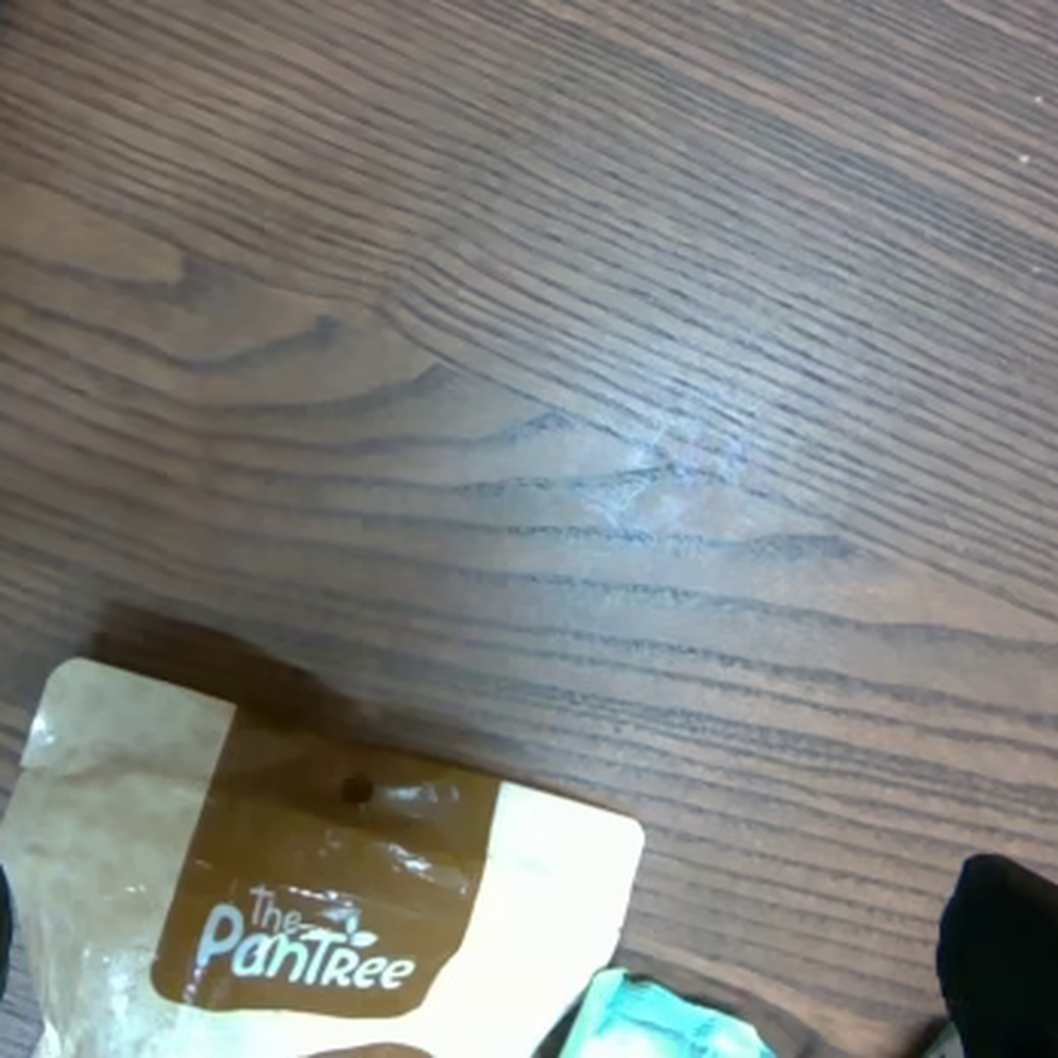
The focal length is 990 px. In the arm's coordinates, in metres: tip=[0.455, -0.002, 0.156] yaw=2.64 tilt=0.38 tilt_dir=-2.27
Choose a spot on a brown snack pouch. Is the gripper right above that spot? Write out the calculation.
Brown snack pouch: at (320, 910)
Where the gripper would land: (410, 630)
Gap right in the image ≈ -0.021 m
Gap up in the image ≈ -0.060 m
Image right, in the arm's axes = (cos(yaw), sin(yaw)) = (cos(2.64), sin(2.64)) = (-0.877, 0.481)
Image up, in the arm's axes = (-sin(yaw), cos(yaw)) = (-0.481, -0.877)
Move = gap right × image right + gap up × image up = -0.021 × (-0.877, 0.481) + (-0.060) × (-0.481, -0.877) = (0.047, 0.043) m
New position = tip + move = (0.455, -0.002) + (0.047, 0.043) = (0.502, 0.041) m
Length of the move = √(0.047² + 0.043²) = 0.064 m
Lined up (within 0.02 m)? 0.064 ≥ 0.02, so no
